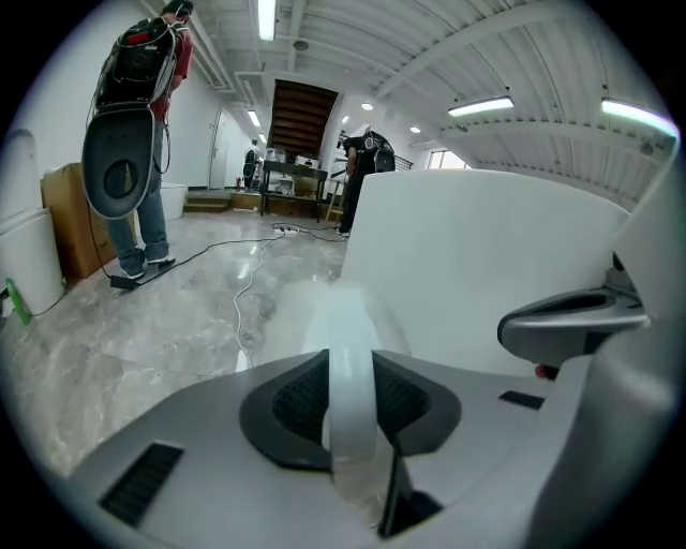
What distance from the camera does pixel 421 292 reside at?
0.318 metres

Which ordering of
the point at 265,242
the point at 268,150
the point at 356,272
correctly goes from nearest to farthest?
the point at 356,272
the point at 265,242
the point at 268,150

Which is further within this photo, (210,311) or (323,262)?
(323,262)

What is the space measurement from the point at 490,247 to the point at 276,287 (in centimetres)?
78.5

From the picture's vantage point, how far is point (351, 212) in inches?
76.07

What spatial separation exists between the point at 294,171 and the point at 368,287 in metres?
2.386

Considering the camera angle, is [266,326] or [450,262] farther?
[266,326]

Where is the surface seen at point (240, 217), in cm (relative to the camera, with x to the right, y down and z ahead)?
(-145.7, -78.3, 198.9)

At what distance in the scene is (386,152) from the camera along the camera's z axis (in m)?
1.511

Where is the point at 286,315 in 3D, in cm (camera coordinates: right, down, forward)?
(-22.2, 16.7, 59.4)

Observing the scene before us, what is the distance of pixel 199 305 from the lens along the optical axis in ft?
1.661

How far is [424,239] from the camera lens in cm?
31.5

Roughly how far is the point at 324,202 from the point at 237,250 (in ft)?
7.888

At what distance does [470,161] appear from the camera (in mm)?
3453

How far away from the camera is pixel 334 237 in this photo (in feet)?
6.213

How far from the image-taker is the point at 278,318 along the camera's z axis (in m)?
0.571

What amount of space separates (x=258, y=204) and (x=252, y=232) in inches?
60.39
